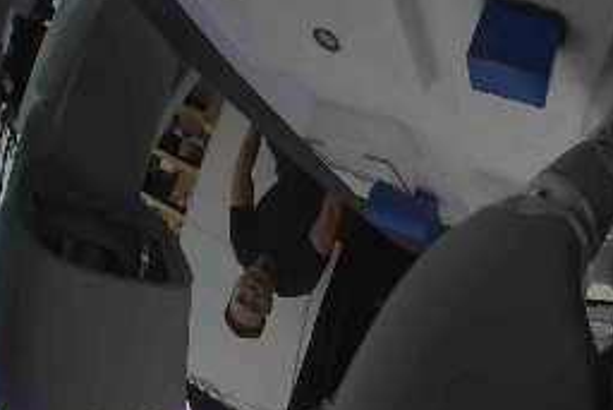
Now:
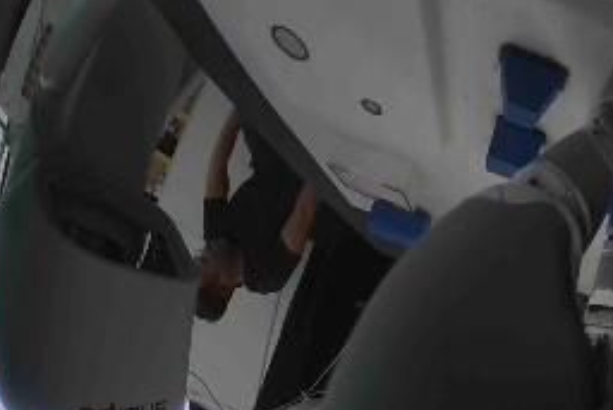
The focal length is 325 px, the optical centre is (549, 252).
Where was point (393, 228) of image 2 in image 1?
[393, 214]
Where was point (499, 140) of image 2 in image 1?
[483, 31]
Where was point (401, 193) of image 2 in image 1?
[387, 164]
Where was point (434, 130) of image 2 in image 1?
[407, 58]
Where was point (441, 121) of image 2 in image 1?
[414, 40]
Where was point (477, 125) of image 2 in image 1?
[459, 28]
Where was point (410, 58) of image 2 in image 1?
out of view
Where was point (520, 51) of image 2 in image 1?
out of view
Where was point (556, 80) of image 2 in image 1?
out of view
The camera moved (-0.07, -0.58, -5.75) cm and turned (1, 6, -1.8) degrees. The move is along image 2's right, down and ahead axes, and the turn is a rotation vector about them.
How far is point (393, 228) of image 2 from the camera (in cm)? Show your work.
Same point in image 1: (393, 214)
Lens distortion: too large to triangulate
Depth: about 28.9 cm
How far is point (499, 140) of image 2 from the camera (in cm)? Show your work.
Same point in image 1: (483, 31)
Lens distortion: too large to triangulate
Depth: about 12.8 cm
